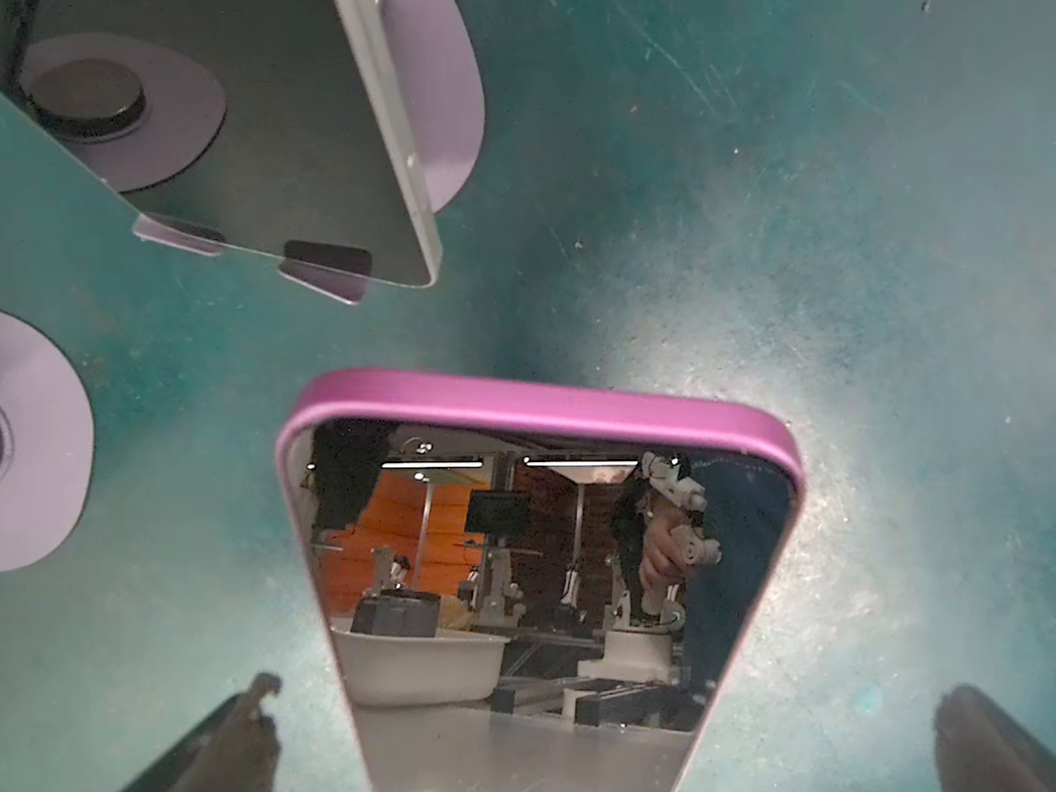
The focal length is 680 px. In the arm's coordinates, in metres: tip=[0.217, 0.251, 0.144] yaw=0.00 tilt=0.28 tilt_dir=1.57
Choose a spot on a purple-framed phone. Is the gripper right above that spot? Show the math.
Purple-framed phone: pixel (545, 541)
Where the gripper would land: (602, 644)
Gap right in the picture ≈ -0.008 m
Gap up in the picture ≈ 0.023 m
Picture right, in the arm's axes = (cos(yaw), sin(yaw)) = (cos(0.00), sin(0.00)) = (1.000, 0.000)
Picture up, in the arm's axes = (-sin(yaw), cos(yaw)) = (0.000, 1.000)
Move = gap right · picture right + gap up · picture up = -0.008 · (1.000, 0.000) + 0.023 · (0.000, 1.000) = (-0.008, 0.023) m
Target = tip + move = (0.217, 0.251) + (-0.008, 0.023) = (0.209, 0.274) m
Distance to move = √((-0.008)² + 0.023²) = 0.024 m
Lined up (within 0.02 m)? 0.024 ≥ 0.02, so no
